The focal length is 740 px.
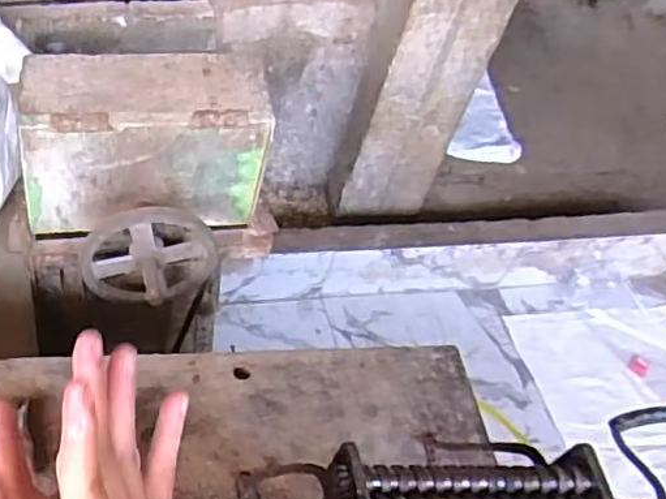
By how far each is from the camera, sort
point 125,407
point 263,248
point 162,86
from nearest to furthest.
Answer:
point 125,407, point 162,86, point 263,248

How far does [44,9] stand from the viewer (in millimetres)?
1656

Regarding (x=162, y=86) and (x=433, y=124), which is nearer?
(x=162, y=86)

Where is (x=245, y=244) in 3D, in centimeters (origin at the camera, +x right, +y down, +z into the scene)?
(-14.4, -0.8, 121.2)

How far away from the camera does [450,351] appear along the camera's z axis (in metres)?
0.915

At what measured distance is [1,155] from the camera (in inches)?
42.47

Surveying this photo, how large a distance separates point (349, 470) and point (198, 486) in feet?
0.929

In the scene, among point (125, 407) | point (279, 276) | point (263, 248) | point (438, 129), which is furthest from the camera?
point (438, 129)

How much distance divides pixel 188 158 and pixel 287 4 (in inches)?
36.63

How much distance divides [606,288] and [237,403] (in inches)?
64.21

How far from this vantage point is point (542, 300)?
2.217m

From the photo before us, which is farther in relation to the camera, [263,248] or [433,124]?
[433,124]

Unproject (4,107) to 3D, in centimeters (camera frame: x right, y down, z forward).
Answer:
(-49.7, -21.9, 106.8)

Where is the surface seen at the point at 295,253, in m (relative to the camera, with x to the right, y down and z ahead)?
(-0.101, 0.011, 1.884)

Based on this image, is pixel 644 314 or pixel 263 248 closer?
pixel 263 248

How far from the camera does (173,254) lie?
3.511ft

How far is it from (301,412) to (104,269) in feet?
1.345

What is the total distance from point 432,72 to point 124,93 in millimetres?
1092

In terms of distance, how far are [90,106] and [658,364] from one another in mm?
1668

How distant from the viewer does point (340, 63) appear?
6.612 ft

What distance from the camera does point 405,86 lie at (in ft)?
6.394

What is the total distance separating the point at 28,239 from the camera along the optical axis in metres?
1.095

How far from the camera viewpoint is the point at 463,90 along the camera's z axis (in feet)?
6.547
